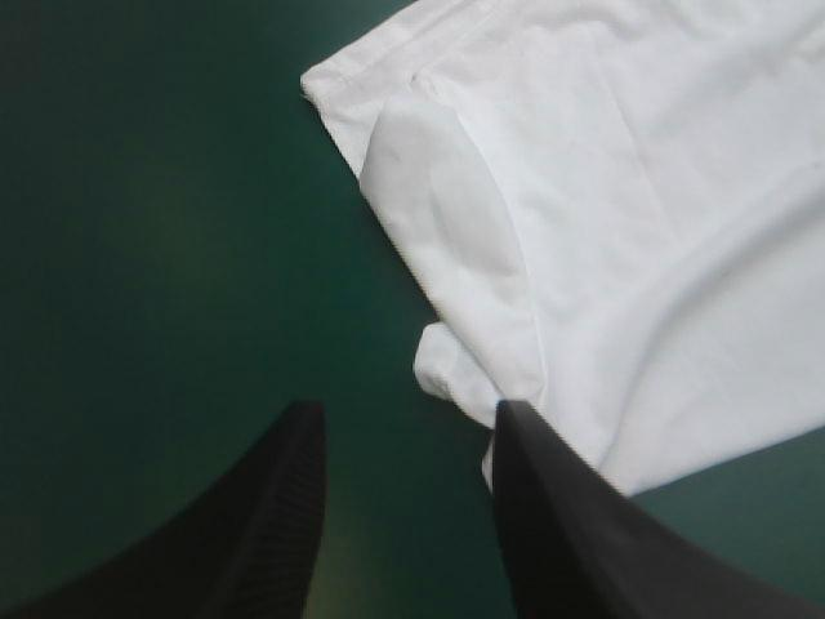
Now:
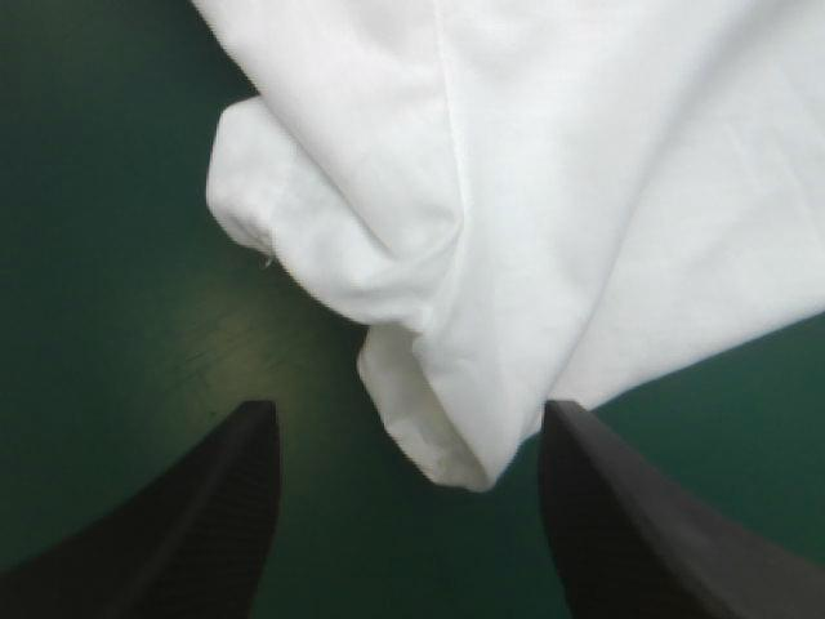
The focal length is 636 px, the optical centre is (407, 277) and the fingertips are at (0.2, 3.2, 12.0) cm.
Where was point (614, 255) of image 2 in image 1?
[623, 411]
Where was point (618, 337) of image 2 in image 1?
[628, 460]
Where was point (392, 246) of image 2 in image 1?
[508, 394]
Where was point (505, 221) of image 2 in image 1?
[565, 389]
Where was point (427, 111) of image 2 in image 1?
[526, 331]
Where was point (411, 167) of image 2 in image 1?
[518, 356]
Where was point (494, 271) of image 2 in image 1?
[559, 414]
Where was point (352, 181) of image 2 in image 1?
[489, 361]
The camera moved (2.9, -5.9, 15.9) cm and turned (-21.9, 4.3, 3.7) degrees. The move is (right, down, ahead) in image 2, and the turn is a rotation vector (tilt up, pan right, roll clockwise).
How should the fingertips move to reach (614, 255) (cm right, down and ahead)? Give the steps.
In image 1: (623, 411)
Lens distortion: small
With the camera's turn undone = (623, 411) rotated by (21.9, -4.3, -3.7) degrees = (570, 152)
Disparity in y = 152 - 255 = -103 px
Pixels from centre = 152 - 277 = -125 px
Depth = (focal length * move down - pixels from centre * move ahead) / disparity = (636 * (-5.9) - (-125) * 15.9) / (-103) = (-3752.4 - (-1987.5)) / (-103) = -1764.9 / (-103) = 17.1 cm
Right of the camera = (x - centre x) * depth / focal length = (614 - 407) * 17.1 / 636 = 5.6 cm
Down from the camera = (y - centre y) * depth / focal length = (255 - 277) * 17.1 / 636 = -0.6 cm
Offset = (right, down, depth) - fingertips = (5.6, -0.6, 17.1) - (0.2, 3.2, 12.0) = (5.4, -3.8, 5.1) cm
Between the fingers? no
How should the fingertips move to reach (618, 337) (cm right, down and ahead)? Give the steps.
In image 1: (628, 460)
Lens distortion: small
With the camera's turn undone = (628, 460) rotated by (21.9, -4.3, -3.7) degrees = (573, 198)
Disparity in y = 198 - 337 = -139 px
Pixels from centre = 198 - 277 = -79 px
Depth = (focal length * move down - pixels from centre * move ahead) / disparity = (636 * (-5.9) - (-79) * 15.9) / (-139) = (-3752.4 - (-1256.1)) / (-139) = -2496.3 / (-139) = 18.0 cm
Right of the camera = (x - centre x) * depth / focal length = (618 - 407) * 18.0 / 636 = 6.0 cm
Down from the camera = (y - centre y) * depth / focal length = (337 - 277) * 18.0 / 636 = 1.7 cm
Offset = (right, down, depth) - fingertips = (6.0, 1.7, 18.0) - (0.2, 3.2, 12.0) = (5.8, -1.5, 6.0) cm
Between the fingers? no
